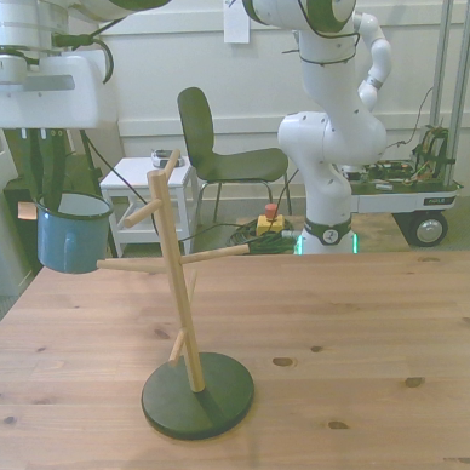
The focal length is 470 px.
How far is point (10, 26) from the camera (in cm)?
48.1
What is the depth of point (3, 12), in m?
0.477
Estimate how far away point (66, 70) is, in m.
0.502
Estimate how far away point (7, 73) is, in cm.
52.8
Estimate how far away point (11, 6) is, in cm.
47.6
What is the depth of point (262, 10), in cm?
83.0
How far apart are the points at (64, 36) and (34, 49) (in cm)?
3.5
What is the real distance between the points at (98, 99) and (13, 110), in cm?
11.5
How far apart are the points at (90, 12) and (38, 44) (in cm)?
10.0
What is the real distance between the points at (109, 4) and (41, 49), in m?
0.090
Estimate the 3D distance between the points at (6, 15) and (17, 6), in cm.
1.4
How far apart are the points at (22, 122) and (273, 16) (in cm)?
49.9
